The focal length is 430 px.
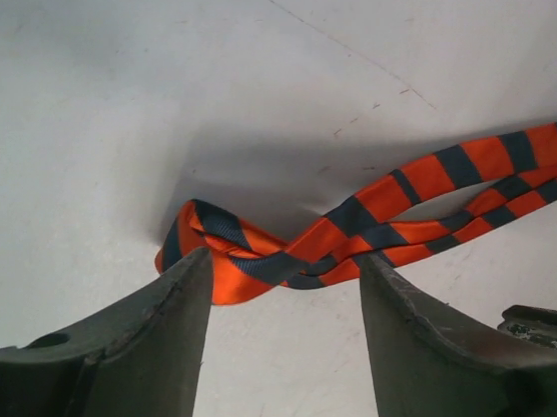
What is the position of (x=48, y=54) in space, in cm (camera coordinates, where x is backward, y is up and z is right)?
(-16.6, 5.9, -8.8)

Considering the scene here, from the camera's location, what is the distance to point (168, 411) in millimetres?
96

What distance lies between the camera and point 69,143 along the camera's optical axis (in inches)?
7.19

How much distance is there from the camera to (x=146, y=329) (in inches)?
3.26

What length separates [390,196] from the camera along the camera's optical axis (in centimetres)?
24.7

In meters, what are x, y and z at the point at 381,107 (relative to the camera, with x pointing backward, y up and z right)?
(-0.239, 0.056, 0.057)

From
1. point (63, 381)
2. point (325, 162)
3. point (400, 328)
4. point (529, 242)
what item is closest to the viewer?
point (63, 381)

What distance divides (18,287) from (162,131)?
0.099 metres

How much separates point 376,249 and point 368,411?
0.184 m

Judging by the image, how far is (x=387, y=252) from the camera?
11.32 inches

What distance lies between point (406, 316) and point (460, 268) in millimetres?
280

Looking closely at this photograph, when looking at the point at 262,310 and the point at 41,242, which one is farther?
the point at 262,310

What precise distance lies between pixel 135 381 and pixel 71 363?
2.3cm

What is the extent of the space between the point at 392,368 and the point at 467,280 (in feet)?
0.936

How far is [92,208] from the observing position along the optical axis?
199 millimetres

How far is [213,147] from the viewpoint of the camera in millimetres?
210

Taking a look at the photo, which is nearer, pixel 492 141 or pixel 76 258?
pixel 76 258

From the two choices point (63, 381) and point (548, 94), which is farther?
point (548, 94)

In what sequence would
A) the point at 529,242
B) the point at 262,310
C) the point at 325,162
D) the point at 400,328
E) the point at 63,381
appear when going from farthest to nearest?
the point at 529,242
the point at 262,310
the point at 325,162
the point at 400,328
the point at 63,381

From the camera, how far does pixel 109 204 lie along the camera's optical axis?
0.202m

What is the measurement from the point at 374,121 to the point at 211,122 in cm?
9.4

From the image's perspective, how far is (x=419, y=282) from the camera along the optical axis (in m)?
0.327

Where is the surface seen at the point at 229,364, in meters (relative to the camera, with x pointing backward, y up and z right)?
(-0.283, -0.103, -0.032)
